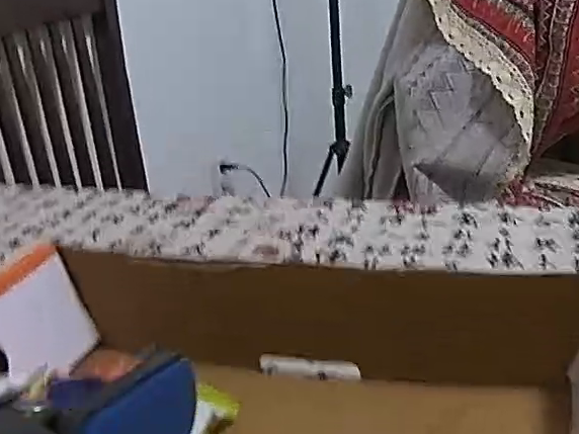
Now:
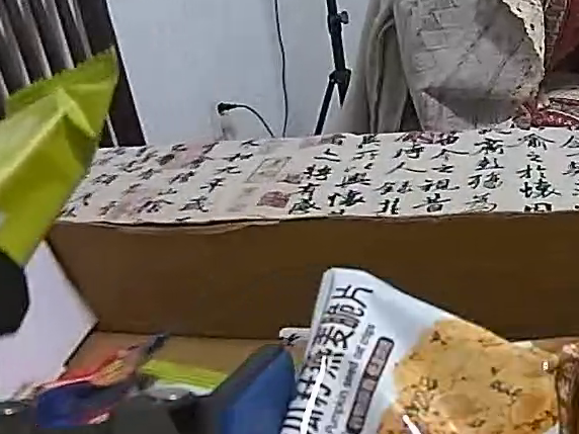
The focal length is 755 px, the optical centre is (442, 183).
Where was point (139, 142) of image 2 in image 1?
[142, 188]
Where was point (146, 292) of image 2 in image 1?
[147, 317]
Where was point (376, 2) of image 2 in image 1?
[378, 79]
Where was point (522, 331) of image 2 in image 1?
[472, 377]
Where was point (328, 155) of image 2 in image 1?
[318, 216]
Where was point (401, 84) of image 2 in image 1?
[395, 159]
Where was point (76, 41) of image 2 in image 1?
[92, 89]
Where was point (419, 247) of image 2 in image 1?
[382, 296]
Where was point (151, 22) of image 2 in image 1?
[163, 78]
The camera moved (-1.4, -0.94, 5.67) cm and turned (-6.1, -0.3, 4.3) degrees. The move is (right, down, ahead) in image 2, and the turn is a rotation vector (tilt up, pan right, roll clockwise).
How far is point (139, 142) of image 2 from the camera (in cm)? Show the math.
In image 1: (142, 188)
Lens distortion: too large to triangulate
Depth by eye ≈ 115.1 cm
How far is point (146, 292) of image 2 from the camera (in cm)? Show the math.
In image 1: (147, 317)
Lens distortion: too large to triangulate
Depth by eye ≈ 36.5 cm
